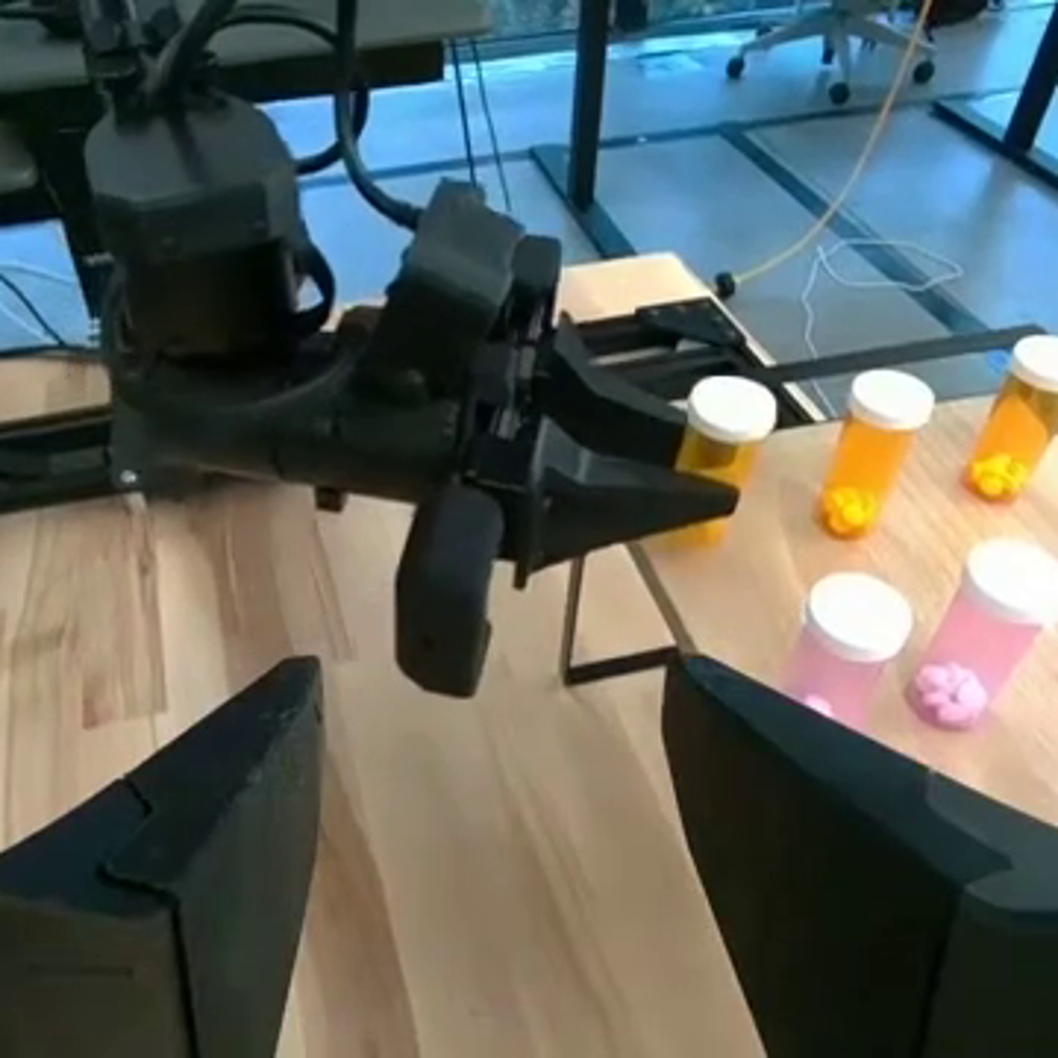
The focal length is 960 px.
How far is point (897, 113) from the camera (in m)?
3.10
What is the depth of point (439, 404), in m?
0.33
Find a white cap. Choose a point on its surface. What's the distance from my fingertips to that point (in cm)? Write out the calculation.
Where the fingertips would meet: at (510, 689), depth: about 10.9 cm
White cap: at (859, 615), depth: about 25.8 cm
Forward = object depth - fingertip depth = 25.8 - 10.9 = 14.9 cm
Right of the fingertips: about 11.0 cm
Down from the fingertips: about 0.6 cm
Total distance = sqrt(forward^2 + right^2 + down^2) = sqrt(14.9^2 + 11.0^2 + 0.6^2) = 18.5 cm
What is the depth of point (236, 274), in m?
0.30
